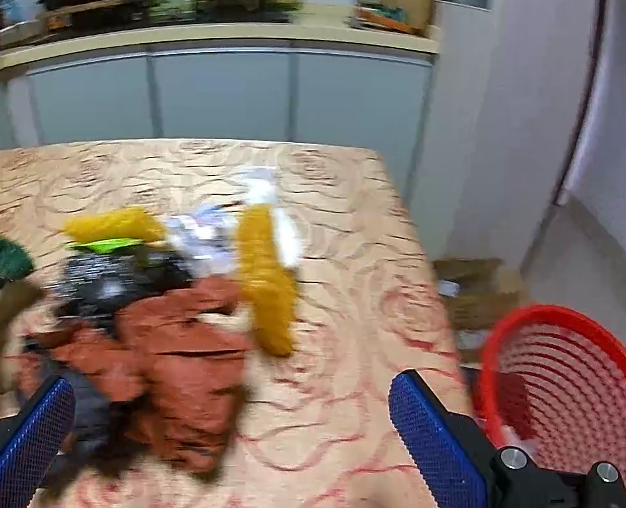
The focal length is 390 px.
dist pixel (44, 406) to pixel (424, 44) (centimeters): 109.8
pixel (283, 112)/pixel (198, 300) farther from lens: pixel (283, 112)
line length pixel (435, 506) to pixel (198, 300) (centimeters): 16.8
